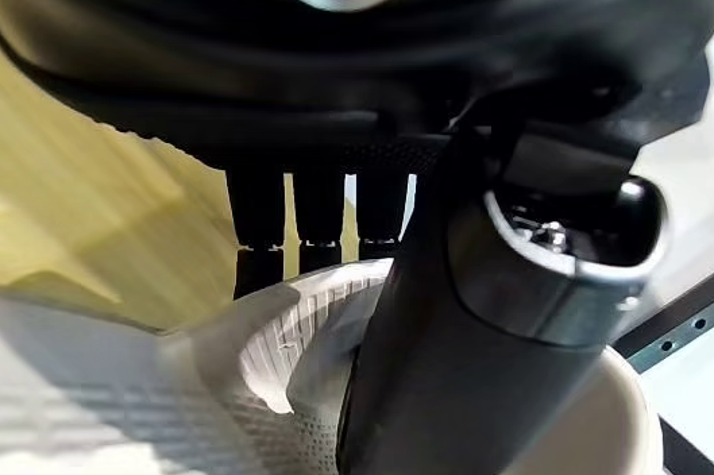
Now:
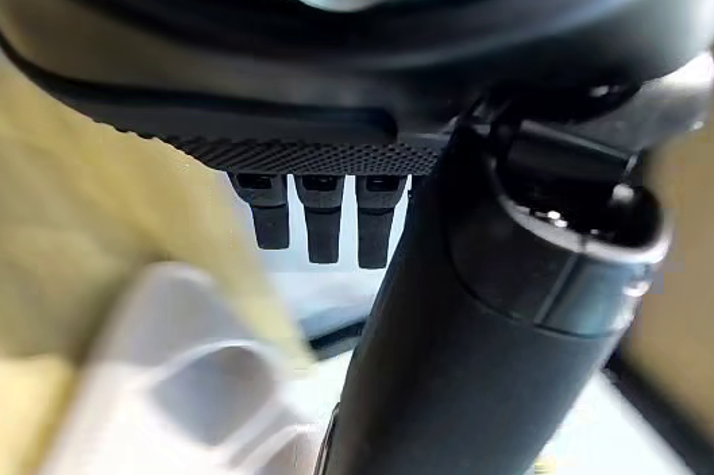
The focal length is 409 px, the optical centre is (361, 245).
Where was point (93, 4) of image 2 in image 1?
on the gripper
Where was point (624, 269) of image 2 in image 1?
on the gripper
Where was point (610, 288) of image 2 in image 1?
on the gripper
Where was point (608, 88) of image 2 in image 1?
on the gripper
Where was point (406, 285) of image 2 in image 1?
on the gripper
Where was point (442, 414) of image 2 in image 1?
on the gripper
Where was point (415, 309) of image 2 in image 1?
on the gripper
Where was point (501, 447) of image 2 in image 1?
on the gripper
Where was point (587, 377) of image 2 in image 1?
on the gripper
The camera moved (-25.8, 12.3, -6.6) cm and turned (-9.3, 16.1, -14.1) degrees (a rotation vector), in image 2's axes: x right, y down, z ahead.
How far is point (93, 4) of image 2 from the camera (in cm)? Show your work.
Match in image 1: it moves with the camera, so can't triangulate
Depth ≈ 4.5 cm
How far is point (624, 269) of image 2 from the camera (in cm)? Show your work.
Match in image 1: it moves with the camera, so can't triangulate
Depth ≈ 4.9 cm
